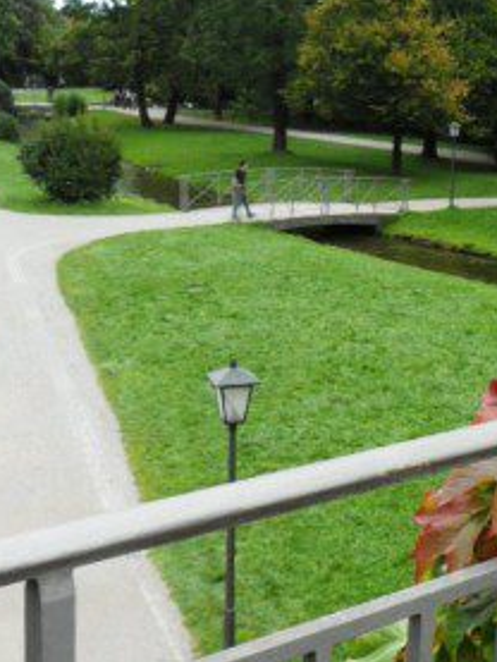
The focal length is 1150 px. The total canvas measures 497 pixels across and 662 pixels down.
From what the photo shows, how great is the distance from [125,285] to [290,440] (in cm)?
872

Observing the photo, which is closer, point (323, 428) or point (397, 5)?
point (323, 428)

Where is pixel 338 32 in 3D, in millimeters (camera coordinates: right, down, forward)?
(2808, -9405, 35743)

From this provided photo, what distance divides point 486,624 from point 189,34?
42.9 meters

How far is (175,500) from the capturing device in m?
1.44

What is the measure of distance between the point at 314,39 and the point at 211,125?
72.8 feet

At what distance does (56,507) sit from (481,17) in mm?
32528

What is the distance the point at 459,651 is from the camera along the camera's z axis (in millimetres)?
1961

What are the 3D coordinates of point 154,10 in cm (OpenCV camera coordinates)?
(-401, -1365, 4897)

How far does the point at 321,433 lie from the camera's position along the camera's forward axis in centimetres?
1346

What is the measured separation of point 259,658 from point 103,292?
19.5m

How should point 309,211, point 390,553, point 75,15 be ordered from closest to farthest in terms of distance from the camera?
point 390,553, point 309,211, point 75,15

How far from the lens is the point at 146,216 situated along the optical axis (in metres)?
30.6

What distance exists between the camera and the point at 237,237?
26536mm

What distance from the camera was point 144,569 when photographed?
9.85 meters

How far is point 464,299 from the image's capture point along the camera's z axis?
2058cm

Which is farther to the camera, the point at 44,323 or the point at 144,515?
the point at 44,323

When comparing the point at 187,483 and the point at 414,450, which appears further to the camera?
the point at 187,483

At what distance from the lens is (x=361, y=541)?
10.1 metres

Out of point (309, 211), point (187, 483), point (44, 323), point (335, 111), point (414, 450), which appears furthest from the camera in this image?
point (335, 111)

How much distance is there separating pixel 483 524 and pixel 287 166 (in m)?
39.4

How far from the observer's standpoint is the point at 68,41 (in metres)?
58.8

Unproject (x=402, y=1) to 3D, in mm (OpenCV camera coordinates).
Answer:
(4913, -10556, 36110)
